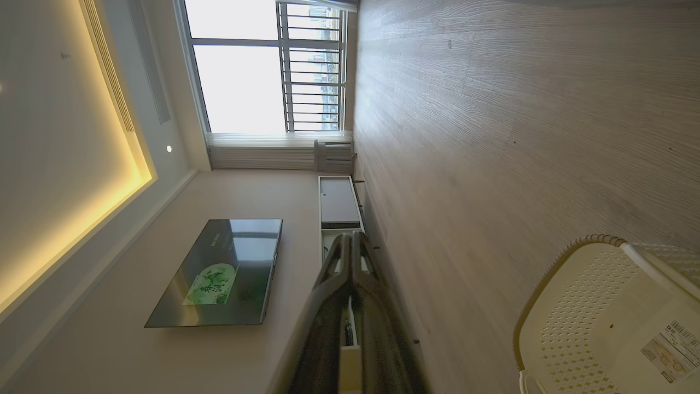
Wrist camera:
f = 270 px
### Checking: how far is point (351, 135) from my camera right now?
I'd estimate 3.68 meters.

### What's the length of the vector from point (614, 60) to point (193, 62)?
Best guess: 4.42 meters.

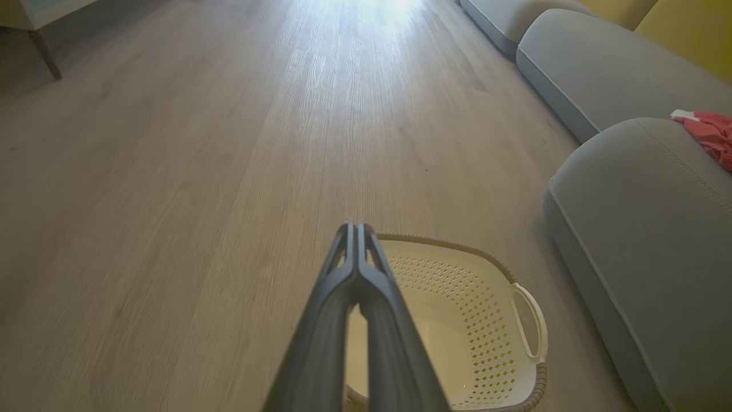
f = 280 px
### Checking: how far is point (653, 209) from my camera right now?
I'd estimate 0.46 meters.

### What's the length of the vector from point (625, 257) to point (161, 262)?
Best guess: 0.85 meters.

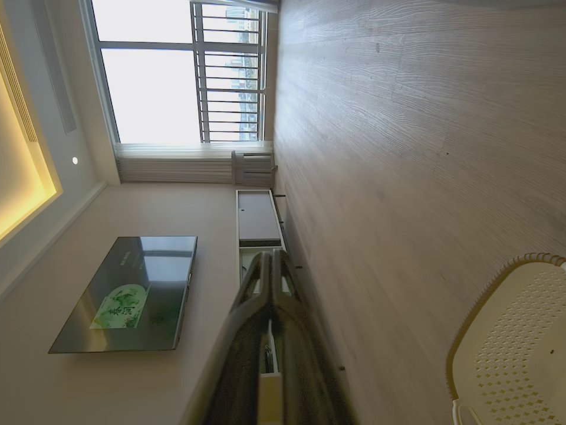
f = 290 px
### Checking: how far is point (382, 271) from my camera right now?
I'd estimate 1.03 meters.

### What's the length of the vector from point (2, 262) to point (517, 128)?
Best guess: 3.29 meters.

